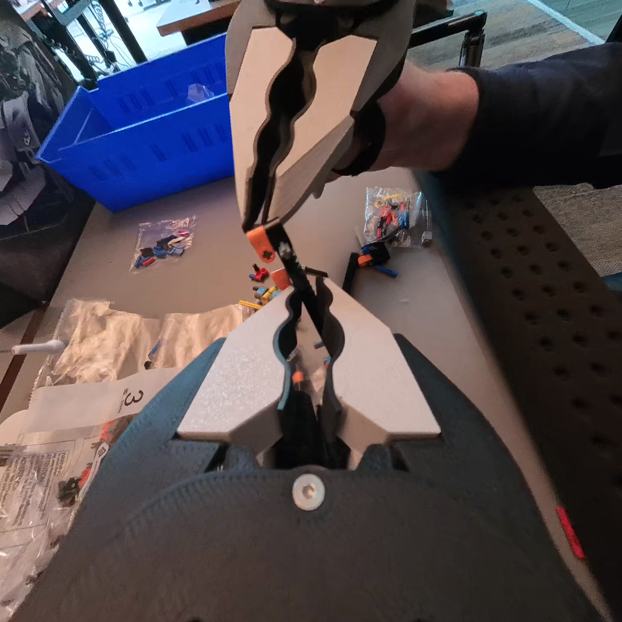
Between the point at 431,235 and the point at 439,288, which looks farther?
the point at 431,235

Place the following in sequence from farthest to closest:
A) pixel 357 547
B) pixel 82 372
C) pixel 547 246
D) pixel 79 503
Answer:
pixel 82 372
pixel 547 246
pixel 79 503
pixel 357 547

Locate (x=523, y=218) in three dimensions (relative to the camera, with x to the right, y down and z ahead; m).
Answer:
(0.201, -0.088, 0.247)

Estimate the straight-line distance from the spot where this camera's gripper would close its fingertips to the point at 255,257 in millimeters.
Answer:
188

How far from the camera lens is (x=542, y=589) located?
39 mm

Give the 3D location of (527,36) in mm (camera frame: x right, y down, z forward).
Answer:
(1416, -1793, 1706)

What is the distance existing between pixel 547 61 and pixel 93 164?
0.521 m

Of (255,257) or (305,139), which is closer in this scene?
(305,139)

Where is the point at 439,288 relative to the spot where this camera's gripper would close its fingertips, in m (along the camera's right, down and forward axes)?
(0.124, -0.006, 0.101)

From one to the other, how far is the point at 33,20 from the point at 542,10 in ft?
11.584

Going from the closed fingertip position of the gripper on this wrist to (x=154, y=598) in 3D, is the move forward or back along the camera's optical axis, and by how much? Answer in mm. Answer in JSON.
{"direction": "back", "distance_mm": 114}

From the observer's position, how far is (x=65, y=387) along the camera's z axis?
25.3 cm

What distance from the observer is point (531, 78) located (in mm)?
222

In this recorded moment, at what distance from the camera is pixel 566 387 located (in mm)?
177

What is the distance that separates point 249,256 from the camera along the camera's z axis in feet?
1.054

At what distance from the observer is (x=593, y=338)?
0.189m

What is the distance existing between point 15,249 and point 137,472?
17.61 inches

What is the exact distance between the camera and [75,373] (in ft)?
0.878

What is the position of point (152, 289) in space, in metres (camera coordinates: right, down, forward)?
(-0.198, -0.027, 0.327)

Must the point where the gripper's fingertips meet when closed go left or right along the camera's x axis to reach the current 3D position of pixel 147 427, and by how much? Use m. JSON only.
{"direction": "left", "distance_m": 0.040}

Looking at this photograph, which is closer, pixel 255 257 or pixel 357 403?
pixel 357 403

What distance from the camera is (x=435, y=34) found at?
14.86 inches

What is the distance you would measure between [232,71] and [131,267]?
31.0 cm

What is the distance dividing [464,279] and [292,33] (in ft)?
0.732

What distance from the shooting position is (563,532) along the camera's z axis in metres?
0.161

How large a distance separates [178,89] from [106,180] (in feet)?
0.721

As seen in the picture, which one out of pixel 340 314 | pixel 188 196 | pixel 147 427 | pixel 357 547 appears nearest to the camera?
pixel 357 547
